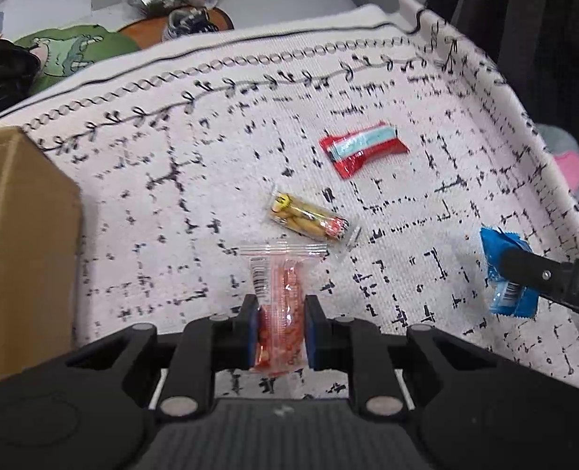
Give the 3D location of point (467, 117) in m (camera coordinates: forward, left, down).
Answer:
(0.285, -0.167, -0.107)

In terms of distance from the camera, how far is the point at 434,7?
437 mm

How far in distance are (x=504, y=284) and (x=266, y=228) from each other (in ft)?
0.516

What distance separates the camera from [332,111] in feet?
0.898

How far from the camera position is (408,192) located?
259 millimetres

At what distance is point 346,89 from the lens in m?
0.282

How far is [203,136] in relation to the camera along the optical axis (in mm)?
254

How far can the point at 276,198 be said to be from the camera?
0.740ft

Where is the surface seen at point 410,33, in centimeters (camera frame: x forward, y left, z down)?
(33.6, -14.0, -22.9)

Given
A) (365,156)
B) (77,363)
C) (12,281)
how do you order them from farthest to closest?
(365,156) > (12,281) > (77,363)

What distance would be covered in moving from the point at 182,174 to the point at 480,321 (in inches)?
9.60

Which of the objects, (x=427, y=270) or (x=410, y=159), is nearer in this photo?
(x=427, y=270)

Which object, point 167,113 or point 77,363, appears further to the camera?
point 167,113

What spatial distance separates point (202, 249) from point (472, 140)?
0.801 ft

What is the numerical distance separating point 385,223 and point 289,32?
207 millimetres

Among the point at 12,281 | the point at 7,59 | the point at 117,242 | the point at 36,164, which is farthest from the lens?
the point at 7,59

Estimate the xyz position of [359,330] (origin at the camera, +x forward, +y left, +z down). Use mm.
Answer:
(97, -20, 28)

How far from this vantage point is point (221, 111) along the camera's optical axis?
25.8cm

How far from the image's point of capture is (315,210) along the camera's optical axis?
22.9 centimetres

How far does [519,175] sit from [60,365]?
13.75 inches

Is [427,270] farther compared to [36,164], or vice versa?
[427,270]

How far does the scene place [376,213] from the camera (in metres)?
0.246

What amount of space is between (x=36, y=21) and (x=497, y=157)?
1.438 metres
